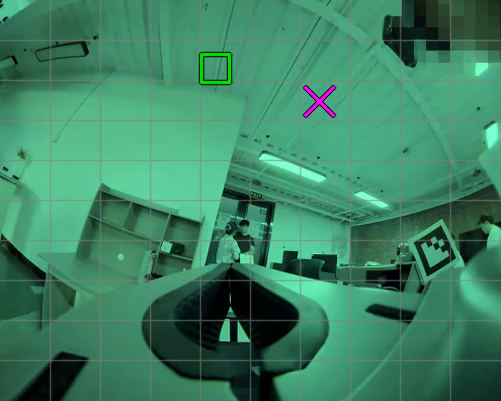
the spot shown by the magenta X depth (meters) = 1.7
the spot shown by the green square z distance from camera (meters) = 1.4
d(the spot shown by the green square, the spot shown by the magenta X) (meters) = 1.3
